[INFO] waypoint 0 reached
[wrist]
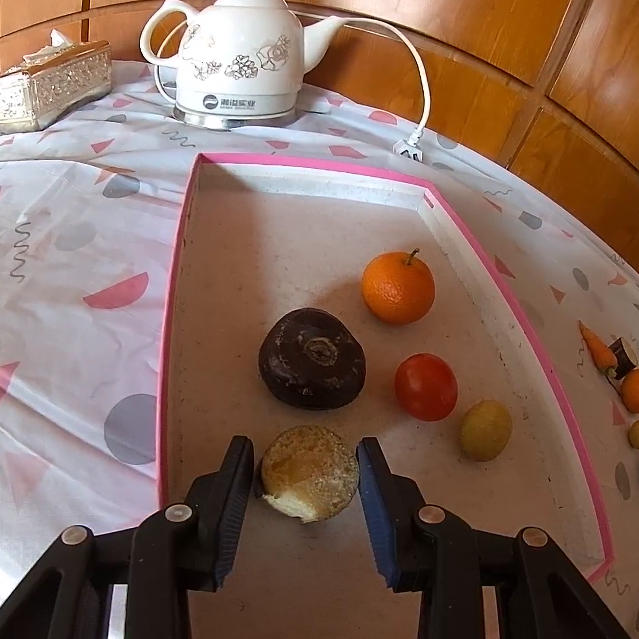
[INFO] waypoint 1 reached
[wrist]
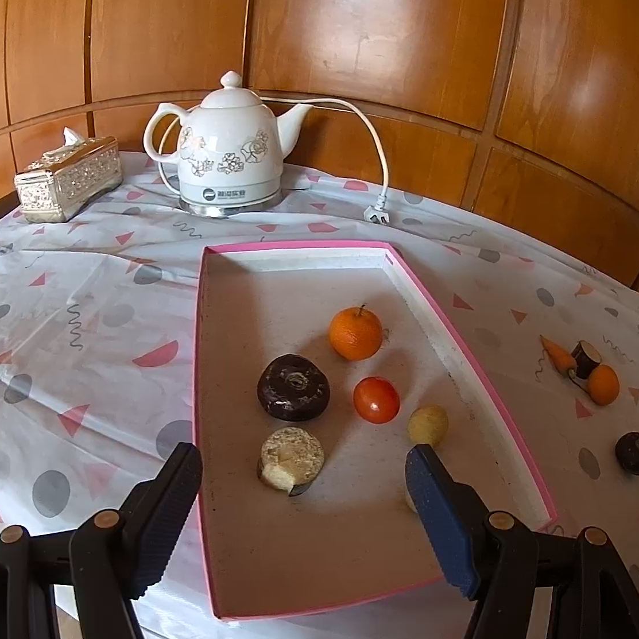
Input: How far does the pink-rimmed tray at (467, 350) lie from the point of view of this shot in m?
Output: 0.239 meters
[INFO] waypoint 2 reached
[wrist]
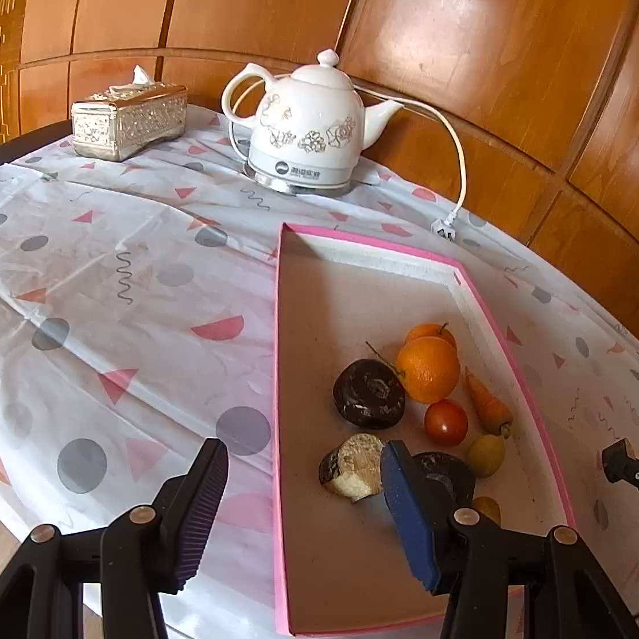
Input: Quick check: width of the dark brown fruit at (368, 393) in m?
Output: 0.042 meters
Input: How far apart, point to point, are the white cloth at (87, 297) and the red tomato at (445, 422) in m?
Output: 0.265 meters
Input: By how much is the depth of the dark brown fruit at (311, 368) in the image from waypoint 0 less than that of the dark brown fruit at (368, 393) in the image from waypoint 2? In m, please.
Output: 0.062 meters
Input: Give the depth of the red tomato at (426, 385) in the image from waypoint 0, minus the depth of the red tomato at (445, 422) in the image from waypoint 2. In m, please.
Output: -0.058 meters
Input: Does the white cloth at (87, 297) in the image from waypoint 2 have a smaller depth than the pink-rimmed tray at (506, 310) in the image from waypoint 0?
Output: no
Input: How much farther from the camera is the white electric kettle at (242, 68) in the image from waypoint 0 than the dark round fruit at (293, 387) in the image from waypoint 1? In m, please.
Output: 0.056 meters
